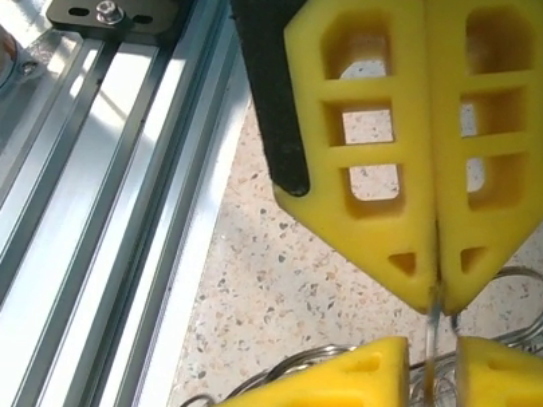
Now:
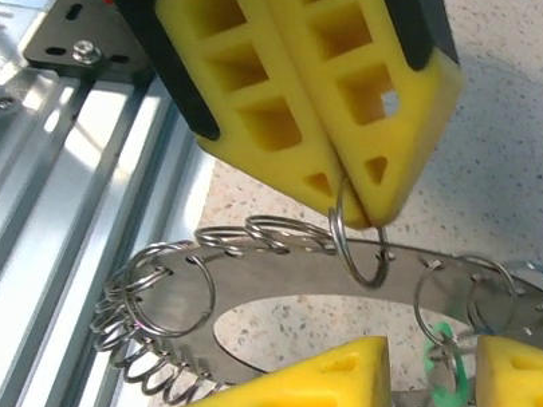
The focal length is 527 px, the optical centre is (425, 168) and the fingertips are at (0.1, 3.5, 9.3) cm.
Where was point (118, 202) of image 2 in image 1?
[144, 170]
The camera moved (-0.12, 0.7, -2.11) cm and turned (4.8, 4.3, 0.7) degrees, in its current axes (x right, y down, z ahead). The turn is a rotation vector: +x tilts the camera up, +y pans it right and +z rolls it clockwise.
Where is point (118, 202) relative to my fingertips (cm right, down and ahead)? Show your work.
Same point in image 1: (144, 170)
Lens distortion: small
Corrected for the turn = (144, 170) rotated by (-4.8, -4.3, -0.7) degrees = (90, 219)
Parallax in x = 90 - 118 = -28 px
Pixels from centre = 90 - 425 = -335 px
Depth = (focal length × move right - pixels from centre × move ahead) / parallax = (527 × (-0.12) - (-335) × (-2.11)) / (-28) = (-63.24 - 706.85) / (-28) = -770.09 / (-28) = 27.5 cm
Right of the camera ≈ -16.2 cm
Down from the camera ≈ 1.8 cm
Offset = (right, down, depth) - fingertips = (-16.2, 1.8, 27.5) - (0.1, 3.5, 9.3) = (-16.3, -1.7, 18.2) cm
Between the fingers? no
